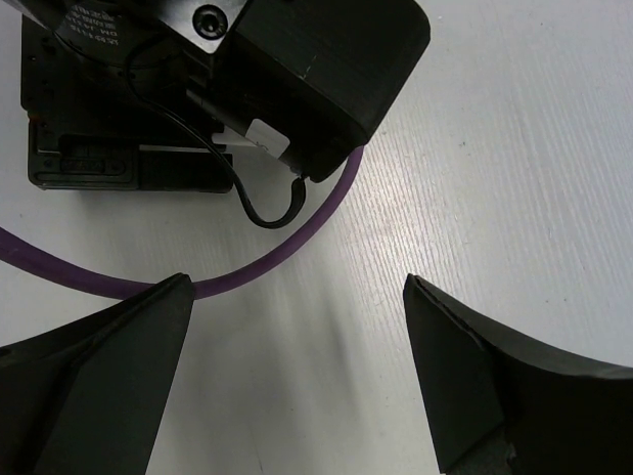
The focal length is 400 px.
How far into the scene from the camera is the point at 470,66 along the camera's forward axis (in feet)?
0.895

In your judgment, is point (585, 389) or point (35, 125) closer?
point (585, 389)

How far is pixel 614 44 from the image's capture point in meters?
0.272

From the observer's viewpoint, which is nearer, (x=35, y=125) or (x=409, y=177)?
(x=35, y=125)

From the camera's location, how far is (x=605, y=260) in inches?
10.35

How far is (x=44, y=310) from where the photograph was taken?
0.880ft

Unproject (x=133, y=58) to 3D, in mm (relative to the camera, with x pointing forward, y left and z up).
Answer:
(137, 63, 61)

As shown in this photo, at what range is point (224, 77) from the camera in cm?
11.4

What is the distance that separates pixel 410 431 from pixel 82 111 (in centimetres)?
26.3

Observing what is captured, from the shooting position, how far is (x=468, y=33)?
274 millimetres

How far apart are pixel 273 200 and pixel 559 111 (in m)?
0.203

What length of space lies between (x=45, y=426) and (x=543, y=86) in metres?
0.316

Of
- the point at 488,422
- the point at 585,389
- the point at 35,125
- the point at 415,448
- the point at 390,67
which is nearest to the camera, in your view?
the point at 585,389

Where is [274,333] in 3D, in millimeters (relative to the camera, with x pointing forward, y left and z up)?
(264, 28, -63)

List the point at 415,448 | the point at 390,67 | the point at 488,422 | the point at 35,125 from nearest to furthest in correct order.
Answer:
the point at 488,422 → the point at 390,67 → the point at 35,125 → the point at 415,448

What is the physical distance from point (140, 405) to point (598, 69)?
0.332m

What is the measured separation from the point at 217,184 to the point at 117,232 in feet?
0.305

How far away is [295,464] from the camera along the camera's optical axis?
258 mm

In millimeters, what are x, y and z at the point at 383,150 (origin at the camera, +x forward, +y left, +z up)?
(270, -45, 58)

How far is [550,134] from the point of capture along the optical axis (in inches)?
10.59

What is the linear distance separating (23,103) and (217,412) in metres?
0.206

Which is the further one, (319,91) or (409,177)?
(409,177)

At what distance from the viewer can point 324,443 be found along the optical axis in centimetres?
25.8
